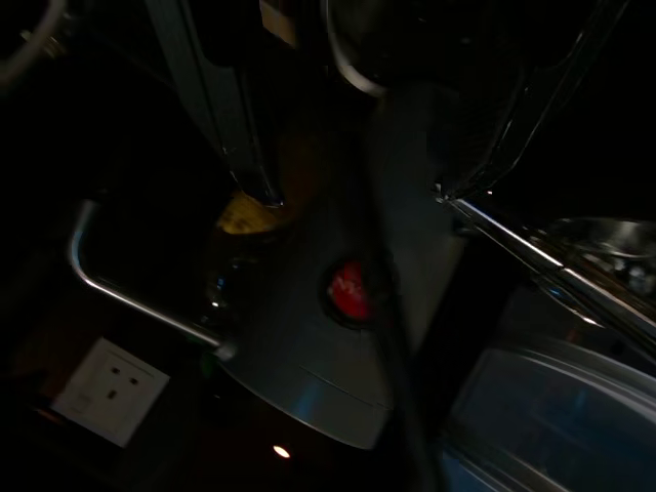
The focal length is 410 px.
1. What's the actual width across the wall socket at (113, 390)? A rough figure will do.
About 8 cm.
